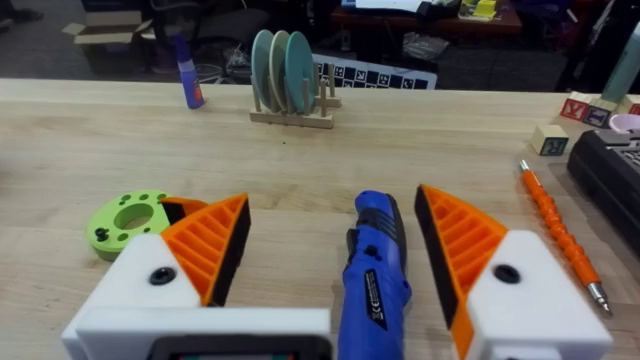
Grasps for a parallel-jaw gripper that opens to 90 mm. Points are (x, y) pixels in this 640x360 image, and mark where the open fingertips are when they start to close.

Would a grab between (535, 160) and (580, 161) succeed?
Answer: No

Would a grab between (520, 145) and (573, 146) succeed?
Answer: Yes

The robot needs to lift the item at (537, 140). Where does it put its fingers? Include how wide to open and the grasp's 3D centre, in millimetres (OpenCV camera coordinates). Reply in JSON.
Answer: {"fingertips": [[524, 143], [569, 147]], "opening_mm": 57, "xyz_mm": [298, -39, 490]}

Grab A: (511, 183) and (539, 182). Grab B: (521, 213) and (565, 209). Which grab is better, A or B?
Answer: B

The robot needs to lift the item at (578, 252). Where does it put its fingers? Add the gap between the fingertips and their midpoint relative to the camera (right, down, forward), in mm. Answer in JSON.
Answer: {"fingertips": [[536, 228], [570, 229]], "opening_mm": 34, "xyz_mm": [236, 56, 378]}

